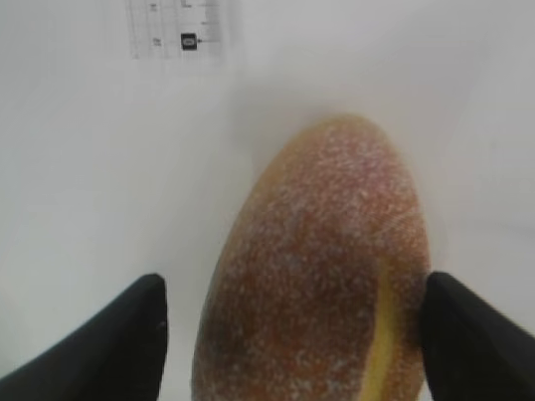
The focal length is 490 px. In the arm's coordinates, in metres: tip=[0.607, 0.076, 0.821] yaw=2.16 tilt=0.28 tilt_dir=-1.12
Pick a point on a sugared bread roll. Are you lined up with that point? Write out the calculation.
Sugared bread roll: pixel (314, 286)
Where the gripper would land: (293, 308)
Error right in the image ≈ 0.006 m
Error up in the image ≈ 0.011 m
Image right, in the arm's axes = (cos(yaw), sin(yaw)) = (cos(2.16), sin(2.16)) = (-0.556, 0.831)
Image up, in the arm's axes = (-sin(yaw), cos(yaw)) = (-0.831, -0.556)
Move = error right × image right + error up × image up = 0.006 × (-0.556, 0.831) + 0.011 × (-0.831, -0.556) = (-0.012, -0.001) m
New position = tip + move = (0.607, 0.076) + (-0.012, -0.001) = (0.595, 0.075) m
Distance to move = √((-0.012)² + (-0.001)²) = 0.012 m
Lined up (within 0.02 m)? 0.012 < 0.02, so yes
